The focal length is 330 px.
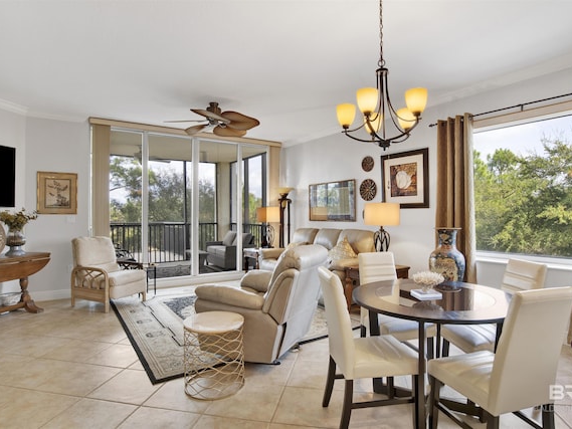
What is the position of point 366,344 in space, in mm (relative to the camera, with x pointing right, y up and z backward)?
(505, -812, -2067)

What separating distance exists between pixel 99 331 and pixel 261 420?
2461 millimetres

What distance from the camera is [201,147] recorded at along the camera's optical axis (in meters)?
6.23

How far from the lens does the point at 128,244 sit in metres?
5.72

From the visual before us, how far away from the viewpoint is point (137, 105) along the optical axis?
4532 mm

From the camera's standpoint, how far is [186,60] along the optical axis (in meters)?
3.17

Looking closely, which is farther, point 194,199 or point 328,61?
point 194,199

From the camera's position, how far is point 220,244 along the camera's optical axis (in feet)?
21.1

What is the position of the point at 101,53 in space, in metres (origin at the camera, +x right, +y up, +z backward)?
(-1.67, 1.45, -3.05)

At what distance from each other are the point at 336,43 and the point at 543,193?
2639 millimetres

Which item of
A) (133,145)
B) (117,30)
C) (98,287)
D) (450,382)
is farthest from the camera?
(133,145)

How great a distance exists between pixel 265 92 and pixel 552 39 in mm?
2774

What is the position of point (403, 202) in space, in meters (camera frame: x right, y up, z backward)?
(1.62, 0.17, -4.54)

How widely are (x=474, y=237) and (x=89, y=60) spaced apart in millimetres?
4395

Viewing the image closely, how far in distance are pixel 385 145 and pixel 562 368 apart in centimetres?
233

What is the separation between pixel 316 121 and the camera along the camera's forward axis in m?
5.22

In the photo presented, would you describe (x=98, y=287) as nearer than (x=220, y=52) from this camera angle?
No

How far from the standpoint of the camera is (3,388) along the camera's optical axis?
2473 millimetres

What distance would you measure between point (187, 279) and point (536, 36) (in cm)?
569

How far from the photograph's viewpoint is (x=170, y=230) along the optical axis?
595 centimetres

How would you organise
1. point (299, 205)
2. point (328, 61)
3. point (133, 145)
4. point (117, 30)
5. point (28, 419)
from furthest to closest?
point (299, 205)
point (133, 145)
point (328, 61)
point (117, 30)
point (28, 419)

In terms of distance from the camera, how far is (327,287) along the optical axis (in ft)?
6.59

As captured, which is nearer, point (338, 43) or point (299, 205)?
point (338, 43)
